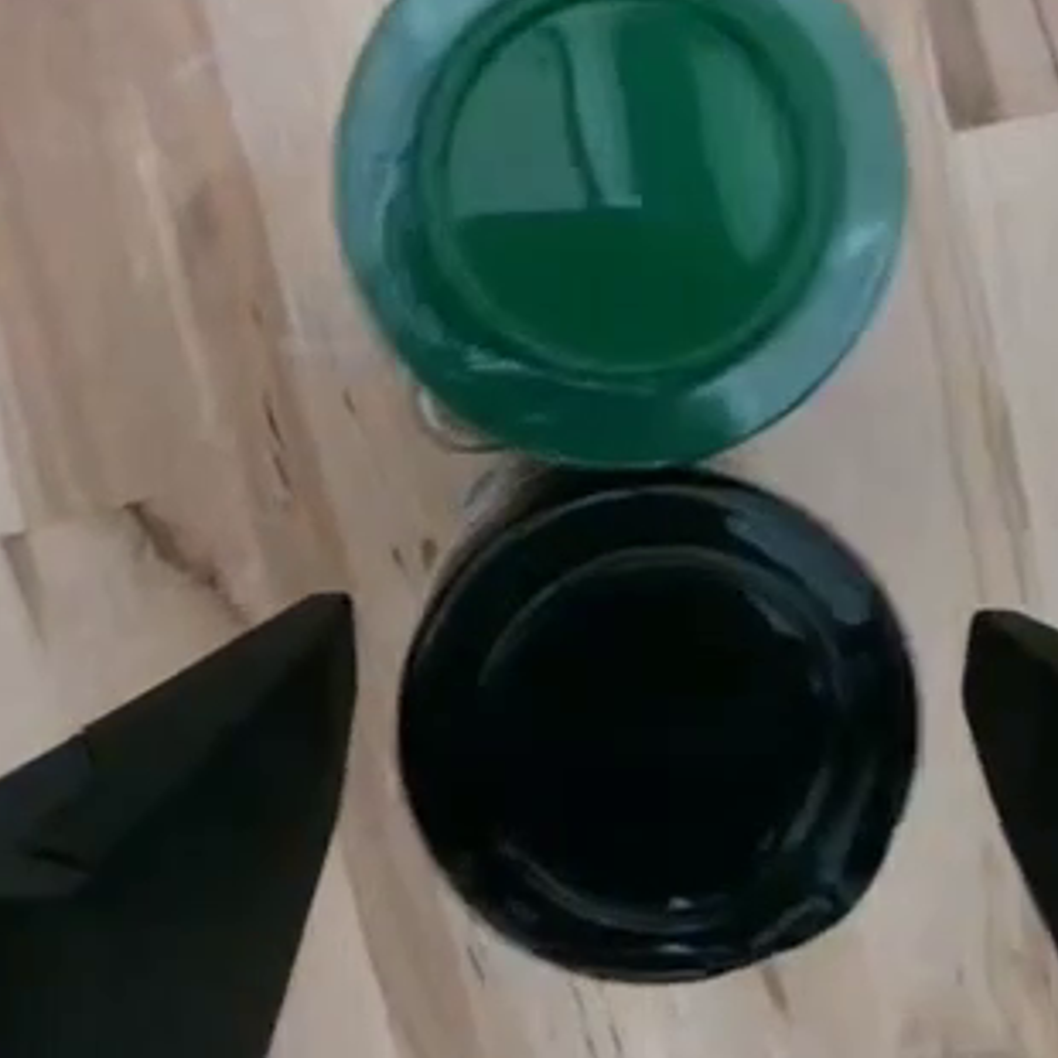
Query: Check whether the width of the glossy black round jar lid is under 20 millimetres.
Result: no
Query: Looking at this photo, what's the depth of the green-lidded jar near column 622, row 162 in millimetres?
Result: 86 millimetres
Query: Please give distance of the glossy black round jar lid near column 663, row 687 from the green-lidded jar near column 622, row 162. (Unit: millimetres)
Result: 41 millimetres
